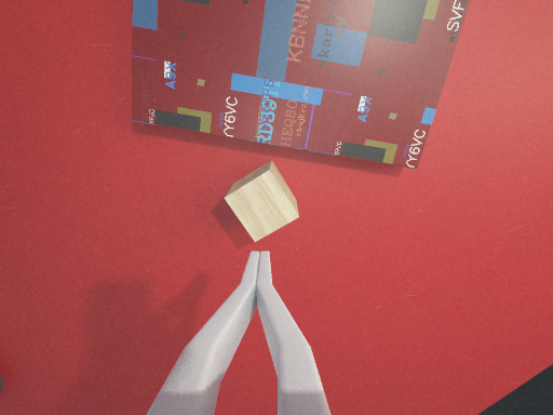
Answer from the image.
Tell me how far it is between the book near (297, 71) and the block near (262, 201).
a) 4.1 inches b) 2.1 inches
a
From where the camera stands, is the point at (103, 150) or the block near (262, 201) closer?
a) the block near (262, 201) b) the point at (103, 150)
a
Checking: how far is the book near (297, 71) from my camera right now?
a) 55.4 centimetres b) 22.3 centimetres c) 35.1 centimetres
b
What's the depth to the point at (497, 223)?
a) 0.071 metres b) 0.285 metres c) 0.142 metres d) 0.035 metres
b
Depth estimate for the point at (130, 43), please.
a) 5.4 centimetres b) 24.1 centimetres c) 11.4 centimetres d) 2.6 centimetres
b
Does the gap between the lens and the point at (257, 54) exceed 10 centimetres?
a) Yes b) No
a
